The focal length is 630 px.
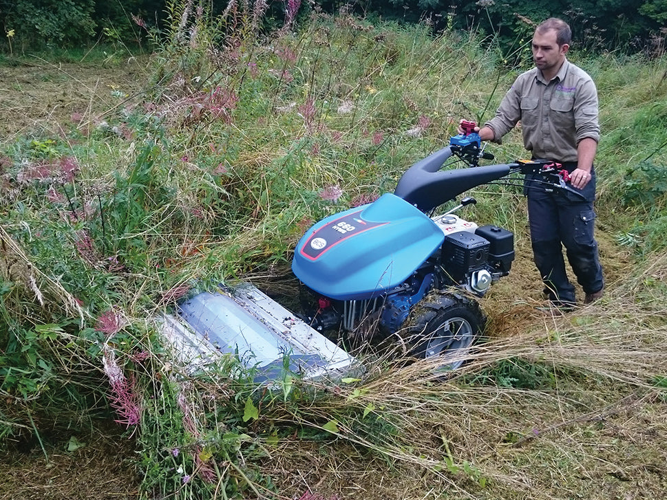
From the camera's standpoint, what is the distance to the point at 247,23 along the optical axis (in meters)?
5.43

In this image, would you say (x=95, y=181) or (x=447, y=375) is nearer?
(x=447, y=375)

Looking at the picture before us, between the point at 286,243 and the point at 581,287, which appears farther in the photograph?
the point at 581,287

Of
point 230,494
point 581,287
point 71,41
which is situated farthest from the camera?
point 71,41

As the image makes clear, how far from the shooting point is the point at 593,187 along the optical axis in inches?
149

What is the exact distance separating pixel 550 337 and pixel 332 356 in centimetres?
126

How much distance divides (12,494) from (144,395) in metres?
0.58

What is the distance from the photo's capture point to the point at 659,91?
802cm

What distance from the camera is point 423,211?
3.29 metres

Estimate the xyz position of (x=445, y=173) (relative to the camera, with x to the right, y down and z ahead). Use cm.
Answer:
(56, -38, 315)

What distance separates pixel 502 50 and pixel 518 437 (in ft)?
36.3

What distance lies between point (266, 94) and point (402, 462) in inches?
151

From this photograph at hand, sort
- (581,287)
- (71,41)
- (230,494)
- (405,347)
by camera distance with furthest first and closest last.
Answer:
(71,41) > (581,287) > (405,347) > (230,494)

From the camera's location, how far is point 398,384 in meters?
2.76

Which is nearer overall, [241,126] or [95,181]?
[95,181]

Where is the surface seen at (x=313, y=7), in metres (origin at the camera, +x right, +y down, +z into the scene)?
(-0.27, -3.31, 8.56)

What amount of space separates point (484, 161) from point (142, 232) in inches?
137

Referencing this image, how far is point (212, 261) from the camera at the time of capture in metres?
3.39

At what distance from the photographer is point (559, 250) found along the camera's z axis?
13.1 feet

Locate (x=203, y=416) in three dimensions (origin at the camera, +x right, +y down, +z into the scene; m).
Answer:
(-0.50, 0.64, 2.41)

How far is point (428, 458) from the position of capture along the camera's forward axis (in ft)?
8.52

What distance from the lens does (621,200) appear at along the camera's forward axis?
18.6 feet

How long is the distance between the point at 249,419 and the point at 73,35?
948 centimetres
